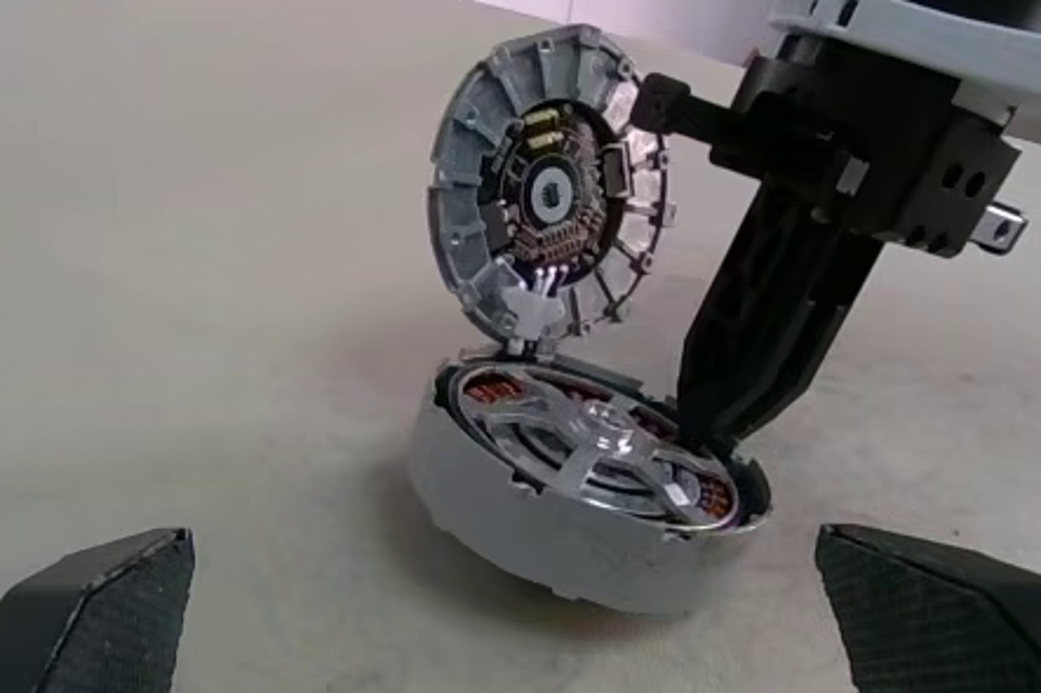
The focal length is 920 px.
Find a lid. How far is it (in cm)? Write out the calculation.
Position in the image: (551, 212)
Edges: (495, 49), (595, 323)
Size in pixels = √((595 - 495)² + (323 - 49)²) = 292 px
Real size ≈ 8.2 cm
Depth = focal length × real size / size in pixels = 920 × 8.2 / 292 = 25.8 cm
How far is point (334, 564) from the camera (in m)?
0.239
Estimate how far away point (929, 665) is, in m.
0.082
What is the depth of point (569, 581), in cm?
21.5
